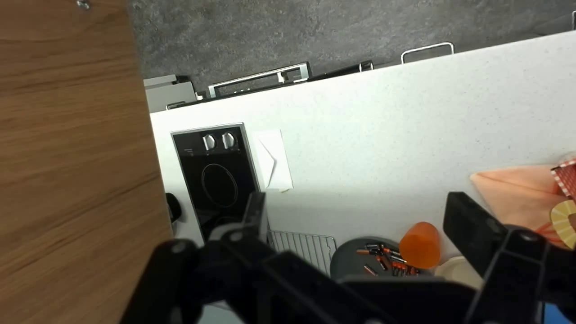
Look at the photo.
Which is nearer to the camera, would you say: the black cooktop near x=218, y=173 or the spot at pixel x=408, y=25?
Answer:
The black cooktop near x=218, y=173.
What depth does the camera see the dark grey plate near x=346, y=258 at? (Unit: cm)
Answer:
85.1 cm.
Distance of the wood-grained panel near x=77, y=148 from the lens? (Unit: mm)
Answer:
242 mm.
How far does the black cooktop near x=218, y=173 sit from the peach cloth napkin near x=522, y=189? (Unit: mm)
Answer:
758 mm.
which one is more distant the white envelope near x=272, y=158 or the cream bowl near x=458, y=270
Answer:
The white envelope.
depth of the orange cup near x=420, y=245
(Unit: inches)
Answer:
26.3 in.
